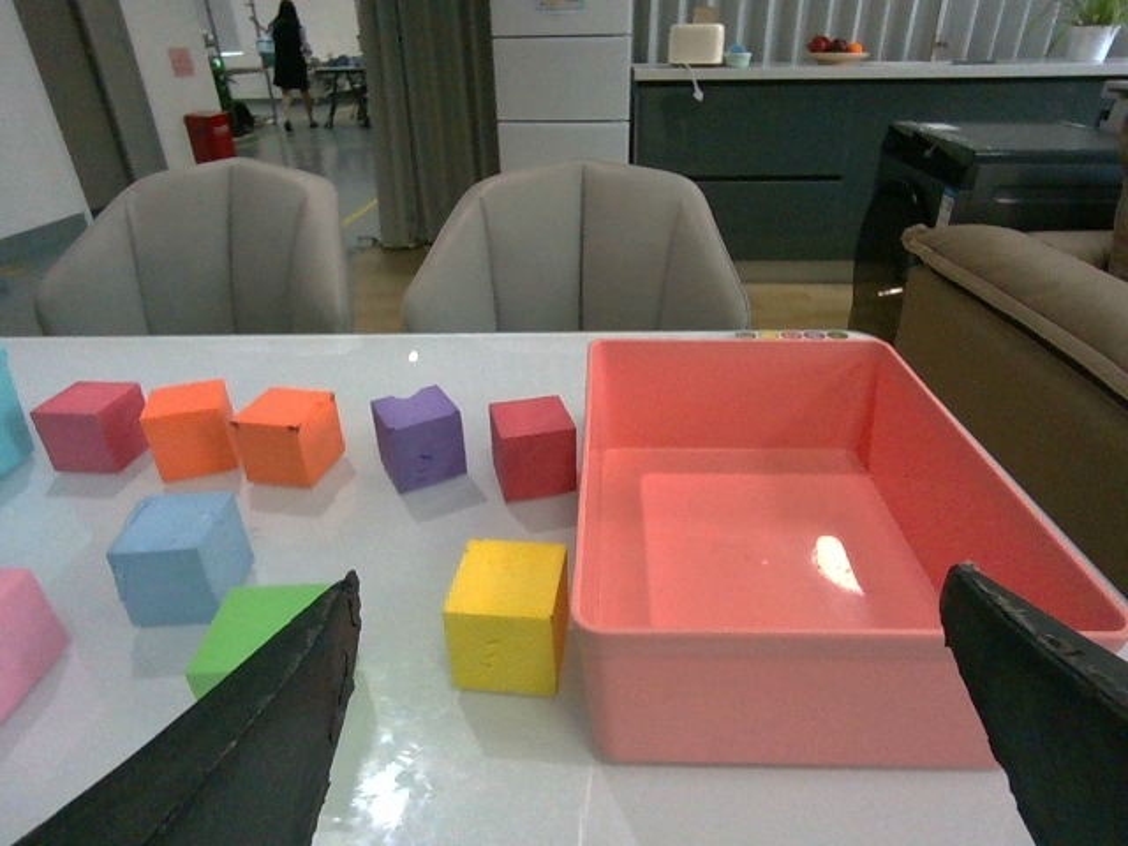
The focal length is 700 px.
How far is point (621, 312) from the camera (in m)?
1.06
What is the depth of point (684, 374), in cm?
59.5
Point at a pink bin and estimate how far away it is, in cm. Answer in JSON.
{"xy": [785, 497], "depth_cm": 56.3}
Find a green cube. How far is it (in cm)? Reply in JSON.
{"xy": [252, 615], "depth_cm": 36.8}
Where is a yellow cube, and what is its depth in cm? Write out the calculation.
Location: (506, 600)
Edge pixels: (501, 692), (511, 541)
Span in the image = sqrt((511 - 501)^2 + (692 - 541)^2) = 151 px
Real span: about 8.6 cm
Distance from the camera = focal length * real span / span in the image = 700 * 8.6 / 151 = 39.9 cm
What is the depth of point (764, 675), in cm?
32.0
